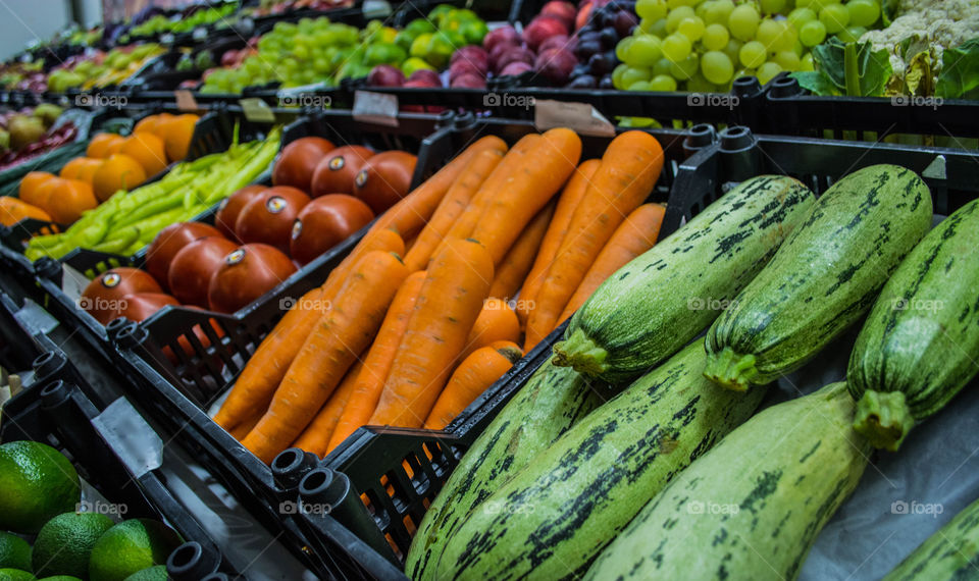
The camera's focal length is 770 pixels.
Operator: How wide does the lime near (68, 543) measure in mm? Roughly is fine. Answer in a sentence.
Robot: To fit around the lime near (68, 543), the fingers should spread 40mm.
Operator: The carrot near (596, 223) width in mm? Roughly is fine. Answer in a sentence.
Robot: A grasp on the carrot near (596, 223) requires a jaw opening of about 35mm.
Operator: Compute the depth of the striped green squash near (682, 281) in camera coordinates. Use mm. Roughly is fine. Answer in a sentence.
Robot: The distance from the camera to the striped green squash near (682, 281) is 442mm.
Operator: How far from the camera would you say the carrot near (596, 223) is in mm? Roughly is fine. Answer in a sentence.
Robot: The estimated depth of the carrot near (596, 223) from the camera is 631mm.
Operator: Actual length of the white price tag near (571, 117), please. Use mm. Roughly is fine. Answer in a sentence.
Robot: The longest measurement of the white price tag near (571, 117) is around 76mm.
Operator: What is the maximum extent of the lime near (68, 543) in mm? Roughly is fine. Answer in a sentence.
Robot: Judging from the image, the lime near (68, 543) is about 57mm long.
